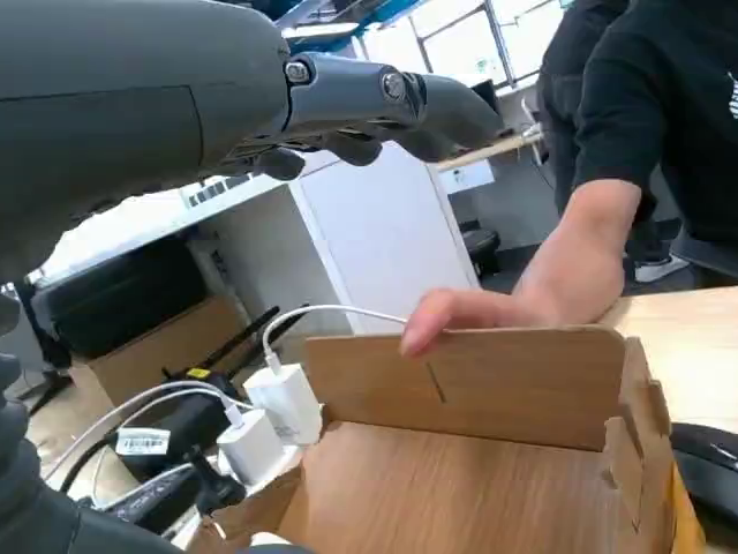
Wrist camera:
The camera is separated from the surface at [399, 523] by 24cm.
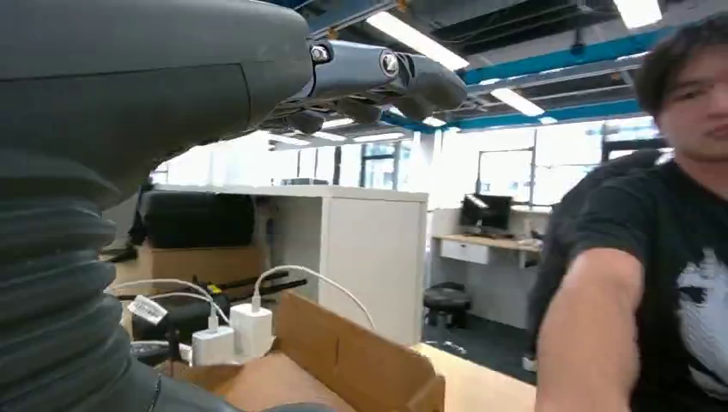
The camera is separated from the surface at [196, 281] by 72cm.
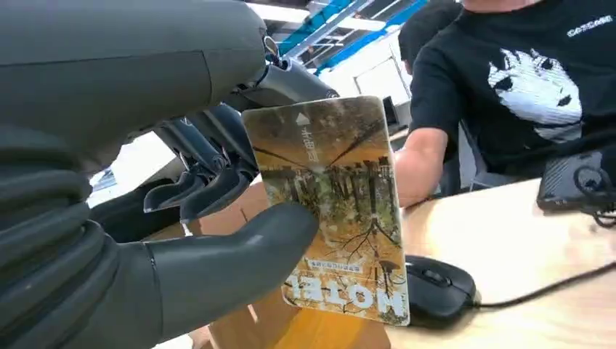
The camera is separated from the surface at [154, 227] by 72cm.
